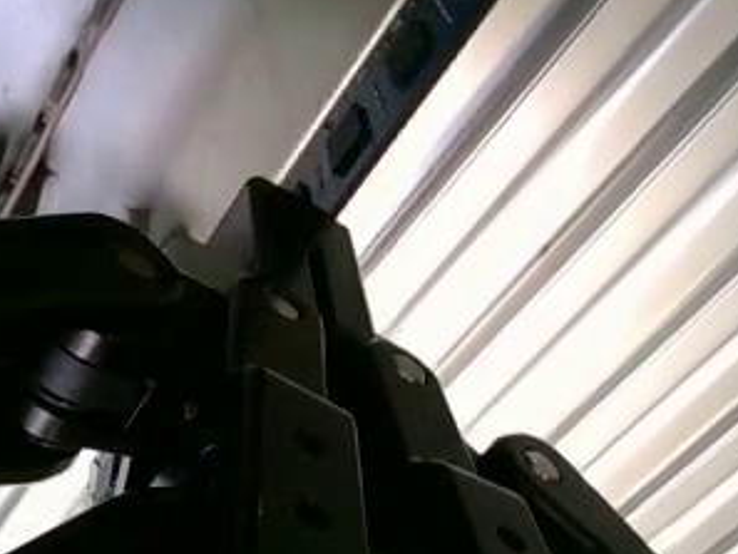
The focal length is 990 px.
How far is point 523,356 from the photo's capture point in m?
0.262

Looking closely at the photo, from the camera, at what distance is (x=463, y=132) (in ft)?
0.734

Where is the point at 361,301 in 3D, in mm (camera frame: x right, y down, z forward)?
(-1, 3, 137)

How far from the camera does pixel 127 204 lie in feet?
0.701

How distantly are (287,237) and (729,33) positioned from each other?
128mm

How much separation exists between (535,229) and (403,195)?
0.112 ft

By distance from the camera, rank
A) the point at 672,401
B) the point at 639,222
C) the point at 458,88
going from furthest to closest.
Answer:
the point at 672,401 > the point at 639,222 > the point at 458,88

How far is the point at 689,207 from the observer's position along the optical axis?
244 mm

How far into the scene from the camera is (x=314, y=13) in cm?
19.8

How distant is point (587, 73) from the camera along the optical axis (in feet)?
0.723

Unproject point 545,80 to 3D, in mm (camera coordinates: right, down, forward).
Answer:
(37, -42, 220)

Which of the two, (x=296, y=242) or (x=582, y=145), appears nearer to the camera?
(x=296, y=242)

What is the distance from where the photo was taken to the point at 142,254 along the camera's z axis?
11.2 cm

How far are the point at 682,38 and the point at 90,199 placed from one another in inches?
5.19

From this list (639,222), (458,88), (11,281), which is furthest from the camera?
(639,222)

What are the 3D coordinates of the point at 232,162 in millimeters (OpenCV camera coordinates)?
(-30, -25, 213)

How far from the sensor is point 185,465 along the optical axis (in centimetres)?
10.0

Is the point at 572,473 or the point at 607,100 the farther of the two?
the point at 607,100

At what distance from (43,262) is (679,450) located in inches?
9.10

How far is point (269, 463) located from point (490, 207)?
0.523 feet

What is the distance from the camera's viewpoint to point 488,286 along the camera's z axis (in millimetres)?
248

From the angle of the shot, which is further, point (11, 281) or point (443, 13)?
point (443, 13)
